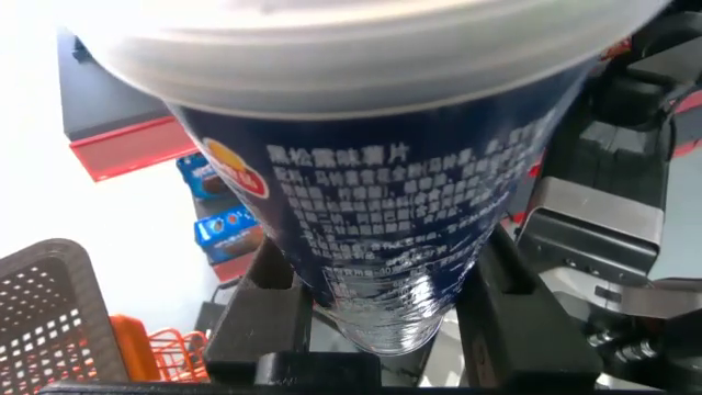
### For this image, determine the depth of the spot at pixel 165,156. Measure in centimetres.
33.7 centimetres.

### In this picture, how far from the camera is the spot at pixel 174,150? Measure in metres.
0.335 metres.

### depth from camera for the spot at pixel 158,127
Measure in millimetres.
325 millimetres.

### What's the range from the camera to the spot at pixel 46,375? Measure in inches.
13.0 inches.

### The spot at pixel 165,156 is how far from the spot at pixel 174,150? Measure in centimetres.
1.2 centimetres.

